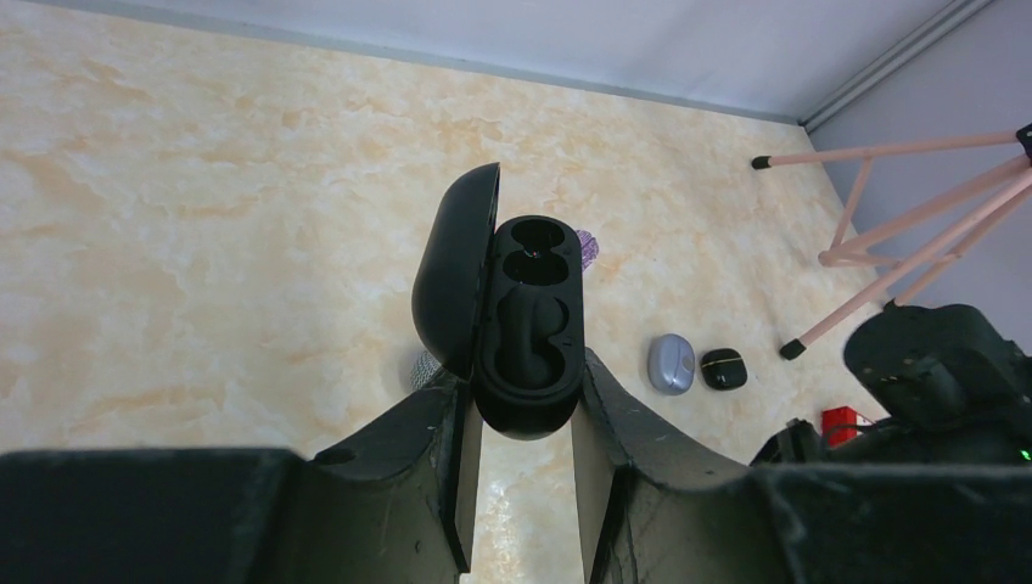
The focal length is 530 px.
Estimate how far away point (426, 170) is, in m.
0.513
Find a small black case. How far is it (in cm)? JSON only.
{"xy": [725, 376], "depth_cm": 55.3}
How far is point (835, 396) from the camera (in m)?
0.658
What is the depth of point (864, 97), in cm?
88.0
